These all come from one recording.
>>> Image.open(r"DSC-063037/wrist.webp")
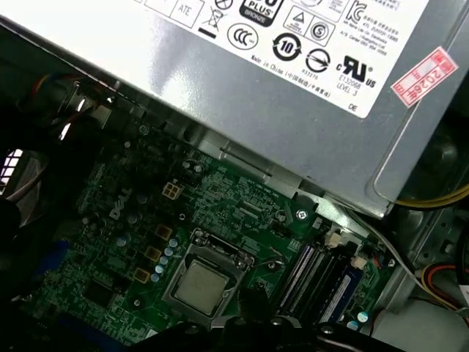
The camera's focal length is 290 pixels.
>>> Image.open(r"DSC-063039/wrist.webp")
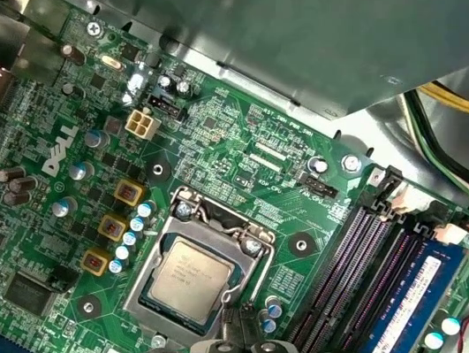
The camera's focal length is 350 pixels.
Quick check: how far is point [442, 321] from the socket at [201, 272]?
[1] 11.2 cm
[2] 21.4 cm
1
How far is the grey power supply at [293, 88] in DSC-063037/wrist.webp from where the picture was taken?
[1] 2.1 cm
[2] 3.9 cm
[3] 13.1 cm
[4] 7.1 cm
4
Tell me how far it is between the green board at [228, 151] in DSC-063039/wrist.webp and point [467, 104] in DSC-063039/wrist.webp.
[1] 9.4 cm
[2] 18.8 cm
1
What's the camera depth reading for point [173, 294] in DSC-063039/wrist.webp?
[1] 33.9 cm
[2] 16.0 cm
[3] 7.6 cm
2
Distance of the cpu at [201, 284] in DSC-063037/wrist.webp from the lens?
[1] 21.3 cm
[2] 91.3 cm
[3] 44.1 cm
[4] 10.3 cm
1
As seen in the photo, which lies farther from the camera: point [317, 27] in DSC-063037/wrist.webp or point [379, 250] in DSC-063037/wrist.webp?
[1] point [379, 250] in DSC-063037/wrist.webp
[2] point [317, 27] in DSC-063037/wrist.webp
1
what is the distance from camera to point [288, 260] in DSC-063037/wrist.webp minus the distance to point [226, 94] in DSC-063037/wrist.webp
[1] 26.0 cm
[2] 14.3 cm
2
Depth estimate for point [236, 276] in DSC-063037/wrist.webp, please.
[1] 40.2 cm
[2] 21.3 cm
2
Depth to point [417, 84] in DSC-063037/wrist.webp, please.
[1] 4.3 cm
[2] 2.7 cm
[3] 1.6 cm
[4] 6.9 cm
4
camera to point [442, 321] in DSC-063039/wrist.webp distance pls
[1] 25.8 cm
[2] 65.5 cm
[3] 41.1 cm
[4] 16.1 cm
4
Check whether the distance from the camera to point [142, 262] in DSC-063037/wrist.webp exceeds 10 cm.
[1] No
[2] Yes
2
